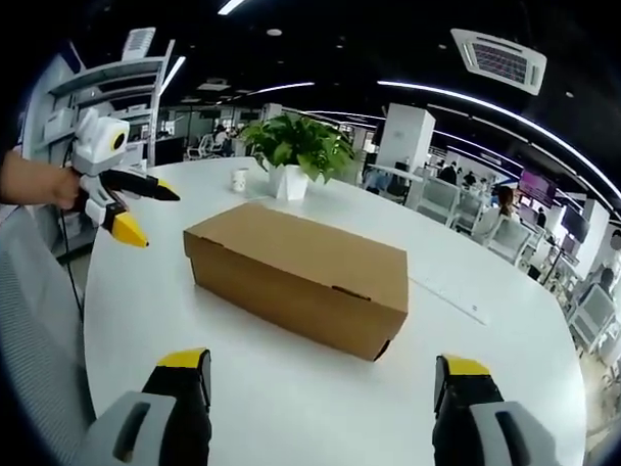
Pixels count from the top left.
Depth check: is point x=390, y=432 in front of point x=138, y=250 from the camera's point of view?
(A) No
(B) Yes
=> B
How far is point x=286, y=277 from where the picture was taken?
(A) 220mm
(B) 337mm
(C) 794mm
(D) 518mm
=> A
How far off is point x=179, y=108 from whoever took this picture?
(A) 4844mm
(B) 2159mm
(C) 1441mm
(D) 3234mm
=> A
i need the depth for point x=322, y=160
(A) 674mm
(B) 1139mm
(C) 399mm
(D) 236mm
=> A
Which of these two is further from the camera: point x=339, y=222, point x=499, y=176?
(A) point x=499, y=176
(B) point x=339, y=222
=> A
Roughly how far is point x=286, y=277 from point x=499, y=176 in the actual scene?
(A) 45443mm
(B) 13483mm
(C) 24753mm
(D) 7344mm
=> D
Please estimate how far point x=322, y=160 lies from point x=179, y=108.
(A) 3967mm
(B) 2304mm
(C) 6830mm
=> C
